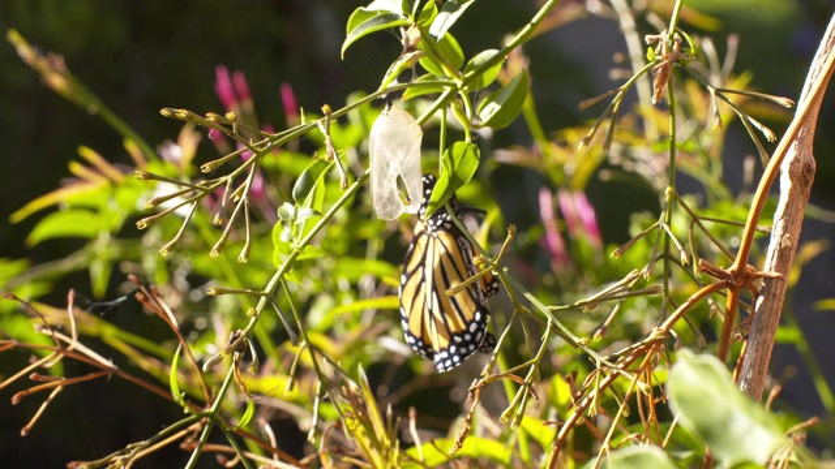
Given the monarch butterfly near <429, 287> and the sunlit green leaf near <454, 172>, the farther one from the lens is the monarch butterfly.
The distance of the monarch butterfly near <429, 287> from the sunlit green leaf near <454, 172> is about 7 centimetres.
